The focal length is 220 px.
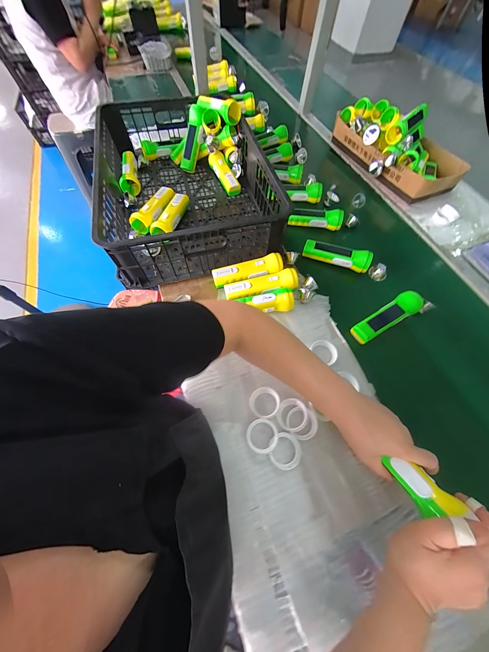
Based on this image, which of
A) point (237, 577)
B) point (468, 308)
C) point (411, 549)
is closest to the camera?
point (411, 549)

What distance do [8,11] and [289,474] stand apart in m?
1.234

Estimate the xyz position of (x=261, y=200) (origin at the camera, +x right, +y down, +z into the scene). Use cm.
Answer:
(4.5, -33.3, 57.8)

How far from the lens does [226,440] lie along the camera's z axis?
1.231ft

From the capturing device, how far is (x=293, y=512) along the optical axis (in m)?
0.340

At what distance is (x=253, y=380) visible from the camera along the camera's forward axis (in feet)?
1.393

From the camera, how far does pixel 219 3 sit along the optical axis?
83.4cm

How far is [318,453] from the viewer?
37.7 centimetres

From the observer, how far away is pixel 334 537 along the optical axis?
326mm

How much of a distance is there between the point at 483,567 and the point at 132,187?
0.879 meters

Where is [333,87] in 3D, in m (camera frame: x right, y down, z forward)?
(0.393, -1.053, 0.967)

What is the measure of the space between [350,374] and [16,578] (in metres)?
0.449

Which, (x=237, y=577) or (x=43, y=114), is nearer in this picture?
(x=237, y=577)

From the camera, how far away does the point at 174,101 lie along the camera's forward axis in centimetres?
56.8

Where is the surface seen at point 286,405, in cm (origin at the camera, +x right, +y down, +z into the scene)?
(7.6, 14.5, 39.7)

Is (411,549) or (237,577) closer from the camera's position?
(411,549)

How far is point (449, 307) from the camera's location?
0.554 metres

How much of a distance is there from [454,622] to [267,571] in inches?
9.84

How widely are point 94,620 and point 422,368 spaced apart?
2.703 ft

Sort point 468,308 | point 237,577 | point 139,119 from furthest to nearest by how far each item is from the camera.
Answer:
point 139,119, point 468,308, point 237,577

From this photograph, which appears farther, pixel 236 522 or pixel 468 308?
pixel 468 308

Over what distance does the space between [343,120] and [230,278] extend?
622 millimetres

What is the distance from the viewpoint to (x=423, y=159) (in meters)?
0.612
